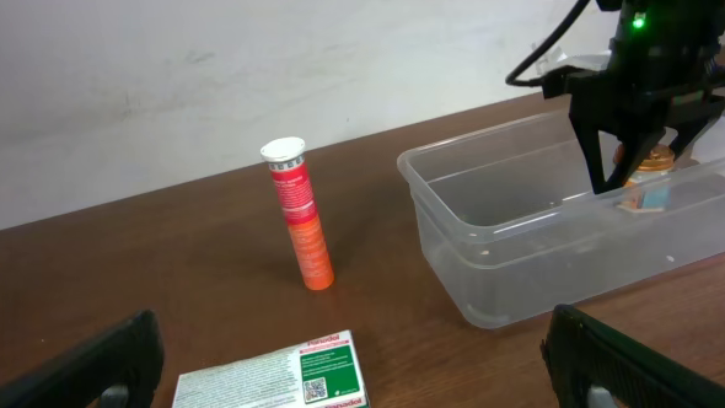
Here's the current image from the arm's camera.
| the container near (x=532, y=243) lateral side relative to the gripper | Right. |
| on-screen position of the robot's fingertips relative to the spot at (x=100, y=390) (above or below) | Above. |
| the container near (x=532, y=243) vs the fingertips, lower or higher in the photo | Higher. |
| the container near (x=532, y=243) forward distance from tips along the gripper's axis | 13.3 centimetres. |
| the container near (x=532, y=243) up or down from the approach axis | Down. |
